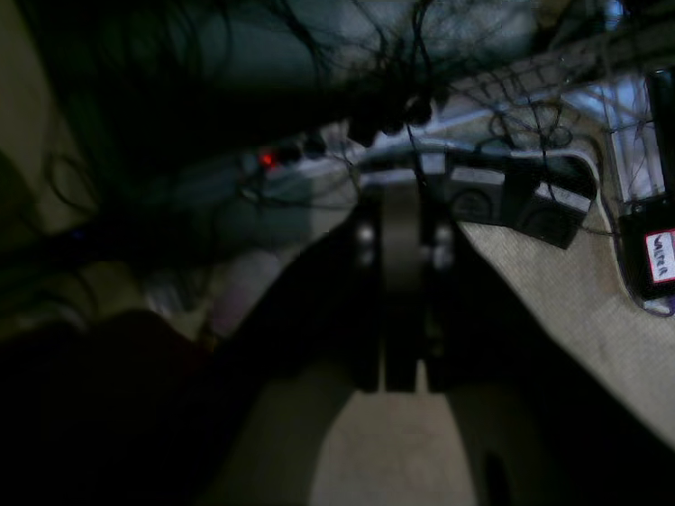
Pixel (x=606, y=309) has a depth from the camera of forty-three centimetres.
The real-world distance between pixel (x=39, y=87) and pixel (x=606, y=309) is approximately fifty-seven centimetres.
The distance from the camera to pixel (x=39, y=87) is forty-nine centimetres.
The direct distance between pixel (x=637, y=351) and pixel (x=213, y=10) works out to forty-nine centimetres.
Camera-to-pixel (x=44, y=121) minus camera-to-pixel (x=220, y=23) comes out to seven centimetres.
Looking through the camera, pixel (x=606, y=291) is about forty-three centimetres away.
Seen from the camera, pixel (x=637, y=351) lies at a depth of forty-three centimetres.
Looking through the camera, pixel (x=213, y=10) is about forty-three centimetres away.
